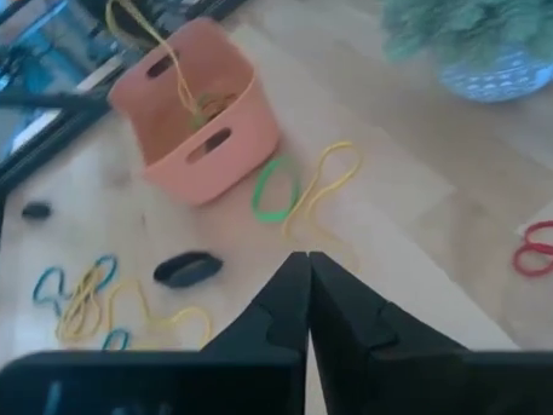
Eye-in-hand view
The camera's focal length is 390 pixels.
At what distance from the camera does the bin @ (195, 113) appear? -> around 480 millimeters
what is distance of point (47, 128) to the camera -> around 639 millimeters
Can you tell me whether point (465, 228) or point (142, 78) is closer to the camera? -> point (465, 228)
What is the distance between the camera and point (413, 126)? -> around 323 millimeters
